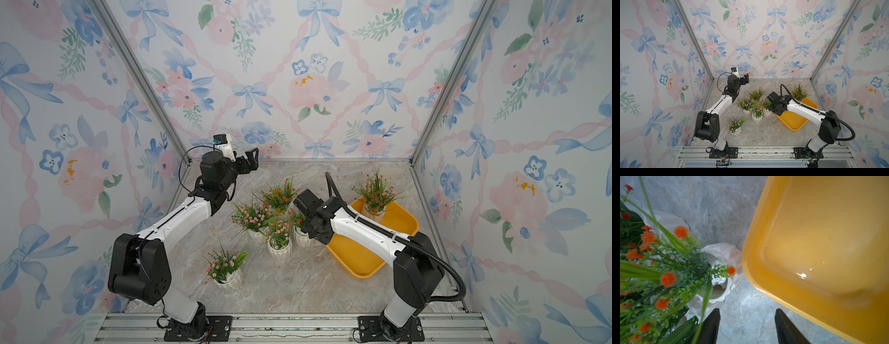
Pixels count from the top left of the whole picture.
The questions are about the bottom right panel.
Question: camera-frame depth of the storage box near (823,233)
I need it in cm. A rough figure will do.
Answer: approximately 17 cm

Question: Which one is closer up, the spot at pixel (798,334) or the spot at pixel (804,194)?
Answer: the spot at pixel (798,334)

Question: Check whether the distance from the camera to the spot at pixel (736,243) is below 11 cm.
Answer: no

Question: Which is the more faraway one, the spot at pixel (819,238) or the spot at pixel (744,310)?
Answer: the spot at pixel (744,310)

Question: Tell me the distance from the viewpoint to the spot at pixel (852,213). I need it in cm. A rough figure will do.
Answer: approximately 16 cm

